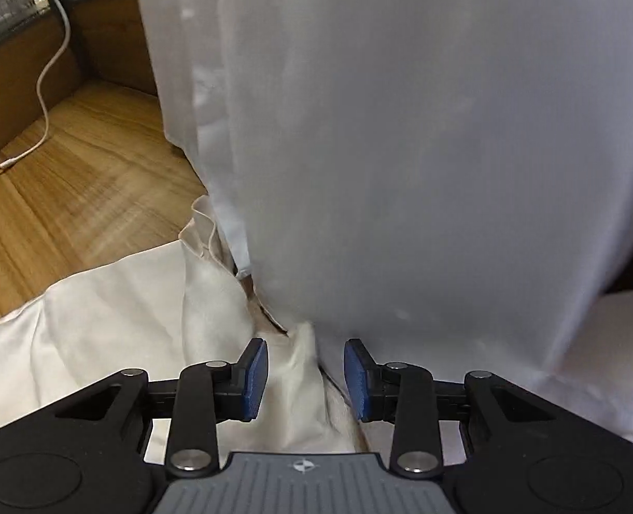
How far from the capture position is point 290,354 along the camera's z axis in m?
0.185

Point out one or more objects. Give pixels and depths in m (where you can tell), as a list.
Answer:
- hanging white shirt [419, 114]
- cream silky shirt [108, 322]: 0.208 m

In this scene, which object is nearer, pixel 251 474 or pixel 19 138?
pixel 251 474

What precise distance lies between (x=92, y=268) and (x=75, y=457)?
222 mm

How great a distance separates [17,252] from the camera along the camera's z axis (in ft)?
0.832

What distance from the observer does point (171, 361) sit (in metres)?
0.193

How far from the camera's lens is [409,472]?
2.12 inches

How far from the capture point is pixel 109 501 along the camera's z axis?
4.2 centimetres

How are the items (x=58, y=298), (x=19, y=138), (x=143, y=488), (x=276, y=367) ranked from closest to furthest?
1. (x=143, y=488)
2. (x=276, y=367)
3. (x=58, y=298)
4. (x=19, y=138)

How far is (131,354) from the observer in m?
0.195

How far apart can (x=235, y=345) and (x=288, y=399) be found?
42mm

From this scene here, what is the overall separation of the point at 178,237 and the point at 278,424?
139 millimetres

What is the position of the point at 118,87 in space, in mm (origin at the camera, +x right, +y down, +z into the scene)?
(-231, -199, 383)

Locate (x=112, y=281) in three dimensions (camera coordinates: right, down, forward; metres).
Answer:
(-0.131, 0.016, 0.225)

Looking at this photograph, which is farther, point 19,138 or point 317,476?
point 19,138

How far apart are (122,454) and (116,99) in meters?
0.421

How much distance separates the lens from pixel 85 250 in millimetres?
247

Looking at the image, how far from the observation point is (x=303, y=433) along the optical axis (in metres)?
0.162
